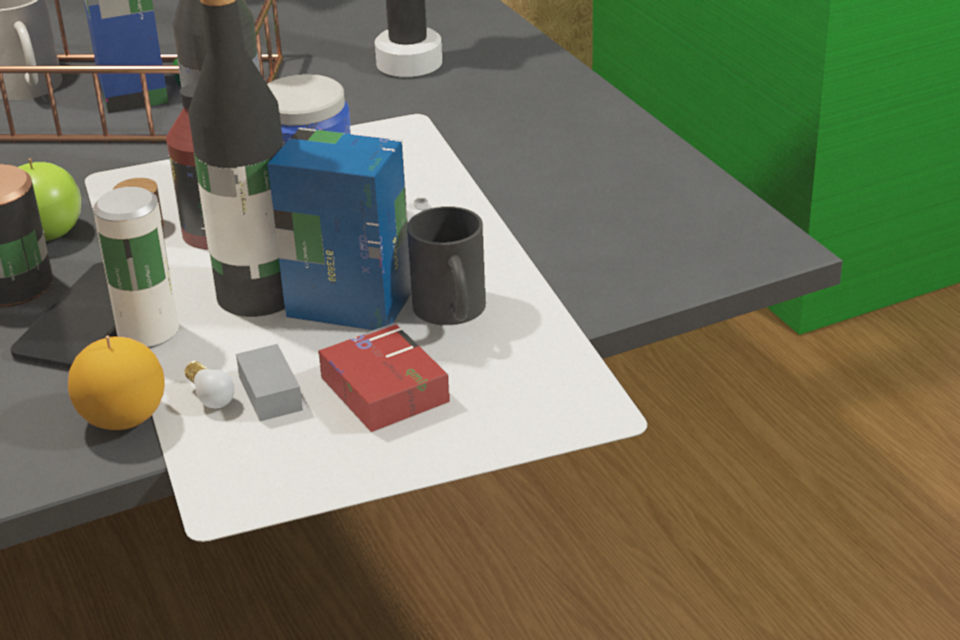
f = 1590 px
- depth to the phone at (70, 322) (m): 1.40
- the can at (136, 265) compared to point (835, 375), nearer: can at (136, 265)
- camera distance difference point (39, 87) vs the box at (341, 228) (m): 0.46
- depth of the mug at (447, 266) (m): 1.36
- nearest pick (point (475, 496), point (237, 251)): point (237, 251)
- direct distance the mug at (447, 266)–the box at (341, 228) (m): 0.10
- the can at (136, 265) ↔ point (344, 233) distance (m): 0.17
